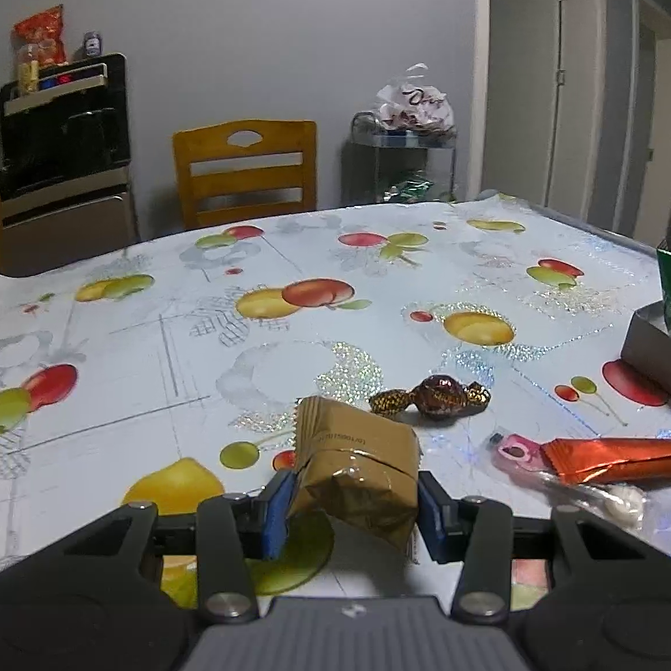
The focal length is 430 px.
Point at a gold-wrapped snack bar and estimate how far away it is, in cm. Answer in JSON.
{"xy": [356, 469], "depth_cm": 13.3}
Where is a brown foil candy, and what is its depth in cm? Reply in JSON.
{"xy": [436, 397], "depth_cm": 21.5}
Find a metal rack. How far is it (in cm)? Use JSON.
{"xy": [402, 158], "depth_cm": 135.3}
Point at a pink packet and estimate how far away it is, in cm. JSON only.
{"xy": [514, 452], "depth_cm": 19.9}
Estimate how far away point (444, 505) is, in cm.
11.7
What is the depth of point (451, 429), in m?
0.220
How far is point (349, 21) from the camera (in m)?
1.078
